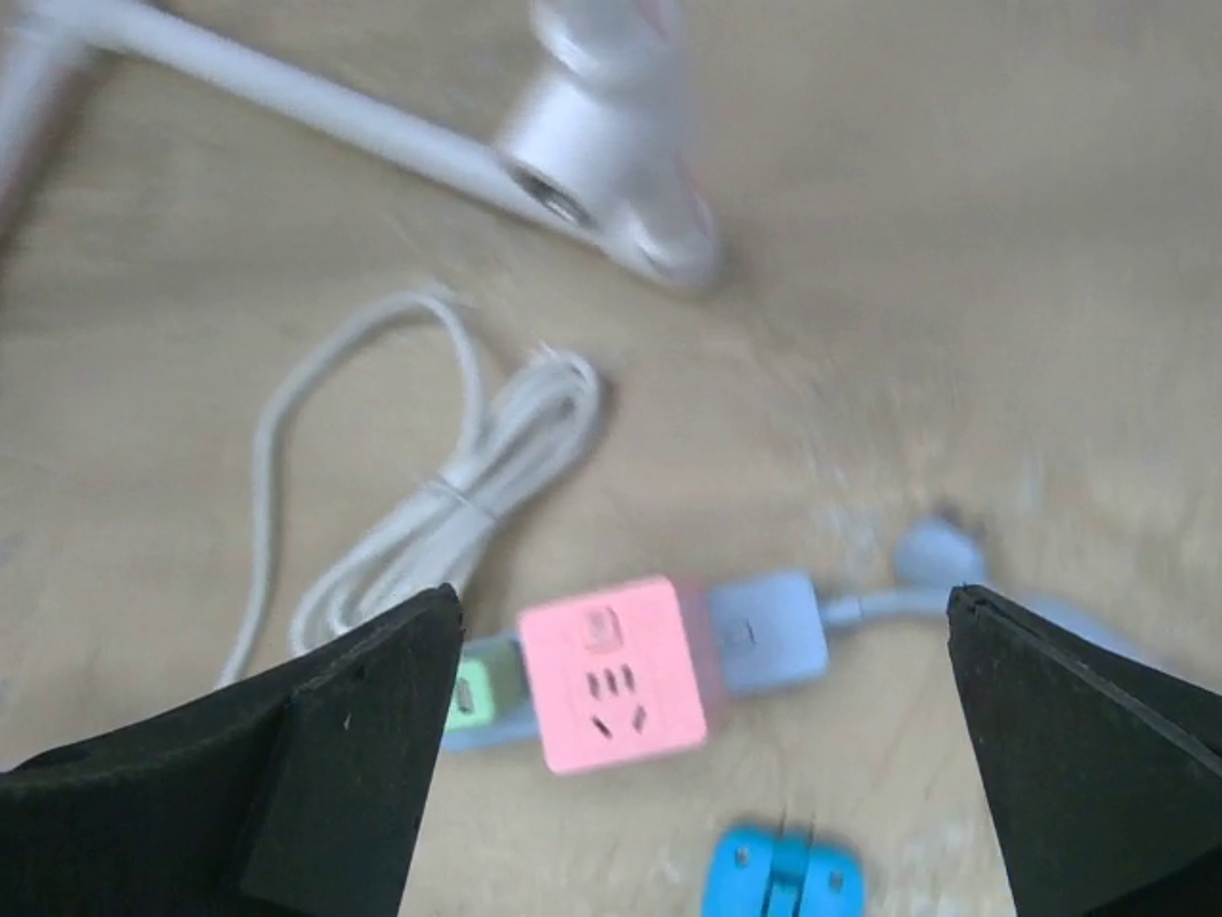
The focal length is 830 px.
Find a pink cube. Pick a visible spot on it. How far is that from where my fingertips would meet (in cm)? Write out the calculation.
Where the fingertips would meet: pixel (705, 617), depth ≈ 14.8 cm
Pink cube: pixel (619, 644), depth ≈ 28.4 cm
Forward = object depth - fingertip depth = 28.4 - 14.8 = 13.6 cm
Right of the fingertips ≈ -3.1 cm
Down from the fingertips ≈ 3.3 cm
Distance = sqrt(forward^2 + right^2 + down^2) = sqrt(13.6^2 + (-3.1)^2 + 3.3^2) = 14.3 cm
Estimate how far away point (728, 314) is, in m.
0.38
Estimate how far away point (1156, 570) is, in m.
0.35
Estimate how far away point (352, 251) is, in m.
0.41
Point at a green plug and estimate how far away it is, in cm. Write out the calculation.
Pixel: (489, 686)
Edge pixels: (474, 650), (489, 723)
Span in pixels = sqrt((489 - 474)^2 + (723 - 650)^2) = 75 px
True span ≈ 2.7 cm
Distance from the camera = focal length * true span / span in pixels = 830 * 2.7 / 75 = 29.9 cm
